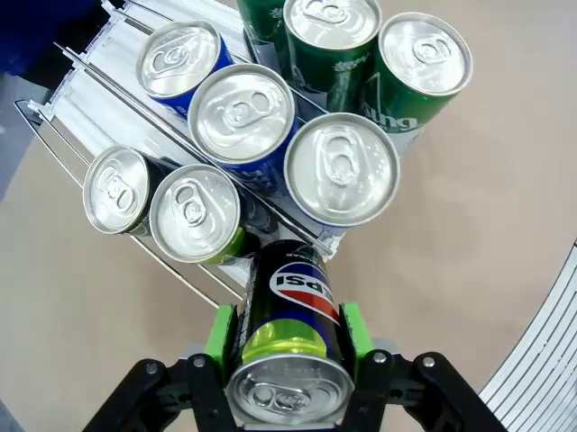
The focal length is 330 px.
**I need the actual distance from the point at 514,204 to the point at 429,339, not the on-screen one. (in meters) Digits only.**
0.158

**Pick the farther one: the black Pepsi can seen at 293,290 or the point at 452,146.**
point at 452,146

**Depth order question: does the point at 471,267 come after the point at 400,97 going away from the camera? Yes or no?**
yes

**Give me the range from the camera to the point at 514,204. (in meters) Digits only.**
0.269

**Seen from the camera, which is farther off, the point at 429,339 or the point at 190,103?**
point at 429,339

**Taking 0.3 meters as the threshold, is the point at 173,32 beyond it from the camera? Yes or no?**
no

